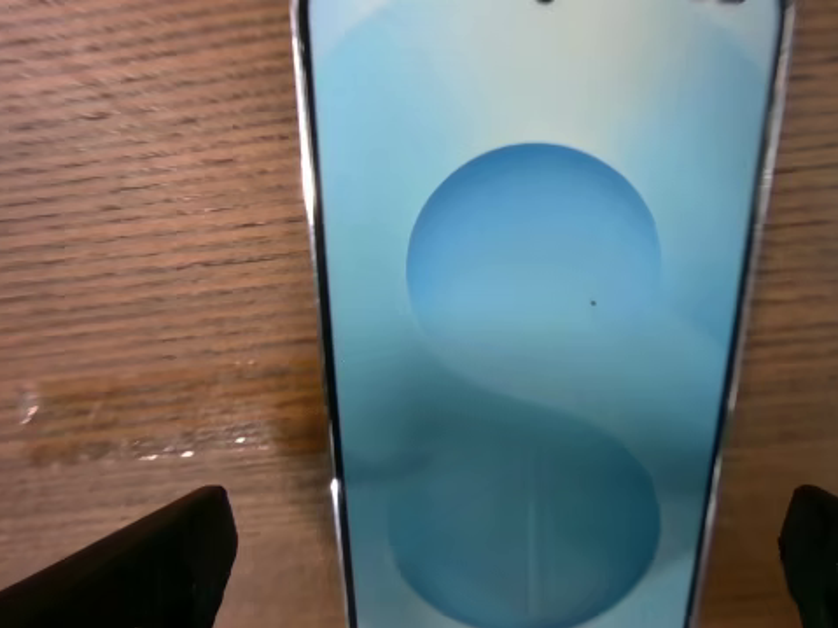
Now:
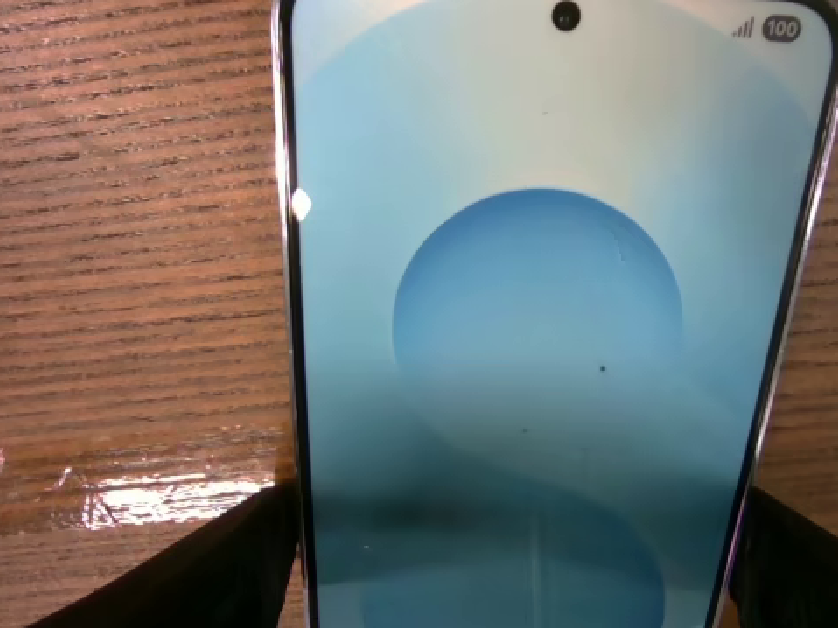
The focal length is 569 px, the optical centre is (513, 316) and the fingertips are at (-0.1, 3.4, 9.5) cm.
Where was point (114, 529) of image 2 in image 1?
[140, 461]
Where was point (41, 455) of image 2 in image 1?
[73, 392]
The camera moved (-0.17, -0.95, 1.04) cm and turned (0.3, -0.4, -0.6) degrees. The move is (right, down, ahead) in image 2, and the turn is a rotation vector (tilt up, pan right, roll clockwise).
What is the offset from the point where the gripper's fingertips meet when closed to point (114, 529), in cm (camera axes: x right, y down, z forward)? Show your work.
In image 1: (140, 461)
Lens distortion: small
Without the rotation = (140, 461) rotated by (-0.3, 0.4, 0.6) degrees = (144, 460)
Parallax in y = 460 - 529 = -69 px
Pixels from centre = 460 - 316 = 144 px
Depth = (focal length * move down - pixels from centre * move ahead) / parallax = (569 * (-0.95) - 144 * 1.04) / (-69) = (-540.55 - 149.76) / (-69) = -690.31 / (-69) = 10.0 cm
Right of the camera = (x - centre x) * depth / focal length = (114 - 513) * 10.0 / 569 = -7.0 cm
Down from the camera = (y - centre y) * depth / focal length = (529 - 316) * 10.0 / 569 = 3.7 cm
From the fingertips = (right, down, depth) - fingertips = (-7.0, 3.7, 10.0) - (-0.1, 3.4, 9.5) = (-6.9, 0.3, 0.5) cm
Is that point where the fingertips would close? no
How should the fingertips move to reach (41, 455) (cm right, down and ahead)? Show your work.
In image 1: (73, 392)
Lens distortion: small
Without the rotation = (73, 392) rotated by (-0.3, 0.4, 0.6) degrees = (78, 390)
Parallax in y = 390 - 455 = -65 px
Pixels from centre = 390 - 316 = 74 px
Depth = (focal length * move down - pixels from centre * move ahead) / parallax = (569 * (-0.95) - 74 * 1.04) / (-65) = (-540.55 - 76.96) / (-65) = -617.51 / (-65) = 9.5 cm
Right of the camera = (x - centre x) * depth / focal length = (41 - 513) * 9.5 / 569 = -7.9 cm
Down from the camera = (y - centre y) * depth / focal length = (455 - 316) * 9.5 / 569 = 2.3 cm
From the fingertips = (right, down, depth) - fingertips = (-7.9, 2.3, 9.5) - (-0.1, 3.4, 9.5) = (-7.8, -1.1, 0.0) cm
Is that point where the fingertips would close? no
